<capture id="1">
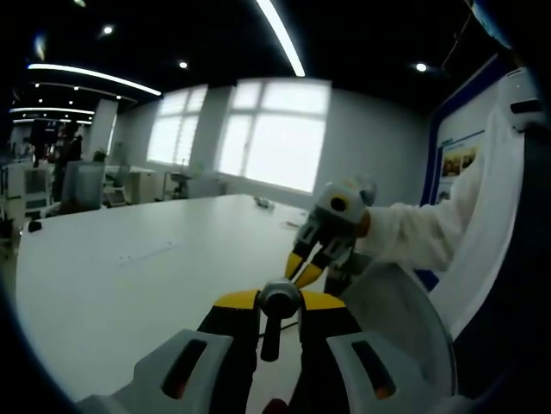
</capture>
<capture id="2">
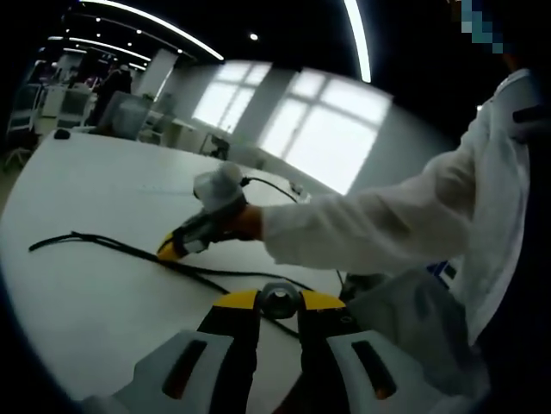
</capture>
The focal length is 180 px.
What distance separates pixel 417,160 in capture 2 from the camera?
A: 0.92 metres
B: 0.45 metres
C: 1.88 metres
C
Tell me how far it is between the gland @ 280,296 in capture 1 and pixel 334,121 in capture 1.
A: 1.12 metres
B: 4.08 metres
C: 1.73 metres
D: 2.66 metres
D
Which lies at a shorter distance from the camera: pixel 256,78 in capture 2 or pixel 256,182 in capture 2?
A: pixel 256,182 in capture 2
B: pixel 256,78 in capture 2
A
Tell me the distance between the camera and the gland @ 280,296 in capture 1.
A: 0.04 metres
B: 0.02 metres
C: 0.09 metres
C
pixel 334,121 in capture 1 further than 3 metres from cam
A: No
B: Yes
A
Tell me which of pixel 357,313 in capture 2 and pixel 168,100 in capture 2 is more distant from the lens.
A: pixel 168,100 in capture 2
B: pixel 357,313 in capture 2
A
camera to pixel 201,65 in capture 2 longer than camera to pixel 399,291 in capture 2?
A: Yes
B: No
A
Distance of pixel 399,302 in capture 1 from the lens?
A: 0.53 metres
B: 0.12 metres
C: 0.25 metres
C
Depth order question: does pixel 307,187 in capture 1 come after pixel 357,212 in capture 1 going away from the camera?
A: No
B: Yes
B
